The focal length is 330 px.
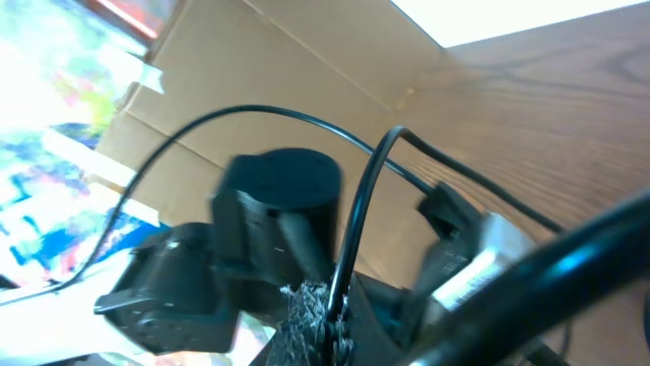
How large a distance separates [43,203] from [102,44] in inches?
16.41

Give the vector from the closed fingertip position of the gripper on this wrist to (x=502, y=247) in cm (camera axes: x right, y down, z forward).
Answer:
(7.5, -0.7, 4.1)

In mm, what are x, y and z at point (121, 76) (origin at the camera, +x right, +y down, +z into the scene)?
(-479, -250, 780)

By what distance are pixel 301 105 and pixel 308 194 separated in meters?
0.72

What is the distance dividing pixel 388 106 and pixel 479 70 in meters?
0.27

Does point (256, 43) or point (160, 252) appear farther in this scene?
point (256, 43)

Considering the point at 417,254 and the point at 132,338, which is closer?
the point at 132,338

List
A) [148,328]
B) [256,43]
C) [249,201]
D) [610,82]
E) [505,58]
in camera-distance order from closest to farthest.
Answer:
[249,201], [148,328], [610,82], [505,58], [256,43]

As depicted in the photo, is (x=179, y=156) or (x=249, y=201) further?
(x=179, y=156)

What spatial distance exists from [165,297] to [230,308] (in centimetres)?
3.8

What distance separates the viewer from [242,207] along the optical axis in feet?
0.53

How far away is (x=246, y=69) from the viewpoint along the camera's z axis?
31.55 inches

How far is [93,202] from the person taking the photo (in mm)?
830

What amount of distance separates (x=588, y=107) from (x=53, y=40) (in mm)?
1019

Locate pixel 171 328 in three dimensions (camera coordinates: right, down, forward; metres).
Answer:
(-0.087, 0.085, 0.188)

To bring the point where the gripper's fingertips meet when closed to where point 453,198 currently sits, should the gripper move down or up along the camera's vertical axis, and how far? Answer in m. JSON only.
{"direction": "up", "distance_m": 0.026}

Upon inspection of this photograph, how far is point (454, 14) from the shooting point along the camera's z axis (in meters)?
0.71

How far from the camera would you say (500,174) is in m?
0.47

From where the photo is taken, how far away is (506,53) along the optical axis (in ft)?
2.02

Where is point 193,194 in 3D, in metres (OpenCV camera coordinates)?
(-0.335, 0.034, 0.857)

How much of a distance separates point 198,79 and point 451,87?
23.05 inches

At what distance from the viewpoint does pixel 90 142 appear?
0.80m

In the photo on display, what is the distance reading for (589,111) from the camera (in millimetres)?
403

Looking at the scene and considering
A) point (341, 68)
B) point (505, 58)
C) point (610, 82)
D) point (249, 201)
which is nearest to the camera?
point (249, 201)

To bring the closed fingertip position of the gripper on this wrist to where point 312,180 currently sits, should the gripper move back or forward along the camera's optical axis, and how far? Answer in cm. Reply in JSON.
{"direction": "forward", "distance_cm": 7.6}

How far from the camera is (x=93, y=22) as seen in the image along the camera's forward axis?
0.74 metres

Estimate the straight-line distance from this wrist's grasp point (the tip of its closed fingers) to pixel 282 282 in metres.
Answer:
0.08
